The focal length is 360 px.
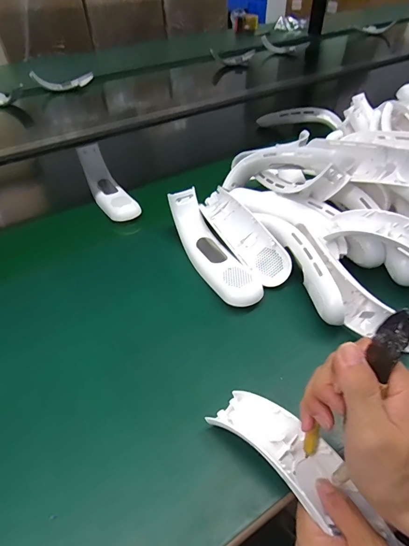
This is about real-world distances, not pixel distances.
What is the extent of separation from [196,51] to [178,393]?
1.777 meters

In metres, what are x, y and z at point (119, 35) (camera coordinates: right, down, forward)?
(-0.390, -1.089, 1.640)

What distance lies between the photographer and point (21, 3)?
1.379 meters

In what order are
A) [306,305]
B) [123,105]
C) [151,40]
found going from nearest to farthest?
[306,305], [151,40], [123,105]

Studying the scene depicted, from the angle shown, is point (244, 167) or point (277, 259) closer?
point (277, 259)

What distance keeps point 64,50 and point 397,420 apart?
73.19 inches

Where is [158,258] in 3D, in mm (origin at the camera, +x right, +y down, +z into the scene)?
(-61, -20, 475)

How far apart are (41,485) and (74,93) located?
1138 millimetres

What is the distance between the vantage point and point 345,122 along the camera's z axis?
59.3 centimetres

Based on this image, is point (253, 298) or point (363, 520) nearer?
point (363, 520)

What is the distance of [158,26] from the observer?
171.3 centimetres

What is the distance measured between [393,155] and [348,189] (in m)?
0.078

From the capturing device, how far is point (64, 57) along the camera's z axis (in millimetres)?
1575

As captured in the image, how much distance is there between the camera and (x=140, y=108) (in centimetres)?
188.1

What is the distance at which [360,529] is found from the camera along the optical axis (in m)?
0.258

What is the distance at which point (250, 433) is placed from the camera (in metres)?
0.305

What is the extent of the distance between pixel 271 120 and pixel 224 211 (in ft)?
1.401

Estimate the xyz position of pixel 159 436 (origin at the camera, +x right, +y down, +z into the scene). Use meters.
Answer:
(-0.041, 0.149, 0.324)

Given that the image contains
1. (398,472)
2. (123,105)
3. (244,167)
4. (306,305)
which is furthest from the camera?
(123,105)

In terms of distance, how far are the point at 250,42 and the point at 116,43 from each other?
62.7cm

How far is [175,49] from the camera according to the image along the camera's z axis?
168.3 cm

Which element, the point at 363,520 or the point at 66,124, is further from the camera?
the point at 66,124

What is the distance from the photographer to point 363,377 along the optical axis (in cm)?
22.6
